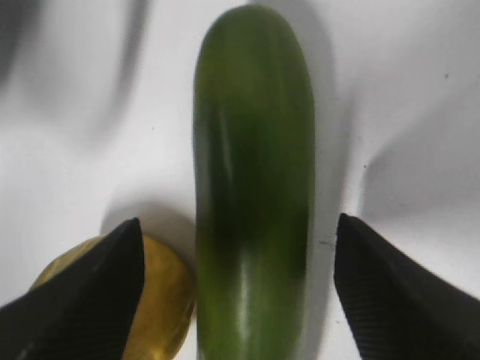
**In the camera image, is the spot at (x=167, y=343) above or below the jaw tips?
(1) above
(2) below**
2

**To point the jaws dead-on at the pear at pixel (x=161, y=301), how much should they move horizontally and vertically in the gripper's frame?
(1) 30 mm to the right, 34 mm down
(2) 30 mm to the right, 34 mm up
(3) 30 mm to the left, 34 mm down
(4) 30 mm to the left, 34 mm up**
3

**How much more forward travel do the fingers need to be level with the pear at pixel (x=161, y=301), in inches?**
0.4 in

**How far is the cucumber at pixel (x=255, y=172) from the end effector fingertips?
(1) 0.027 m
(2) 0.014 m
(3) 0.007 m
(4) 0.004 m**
1

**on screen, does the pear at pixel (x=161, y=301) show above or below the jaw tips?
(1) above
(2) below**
2

